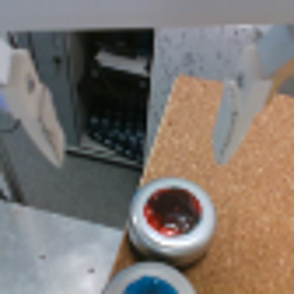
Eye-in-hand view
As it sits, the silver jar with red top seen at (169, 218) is 42 millimetres tall.
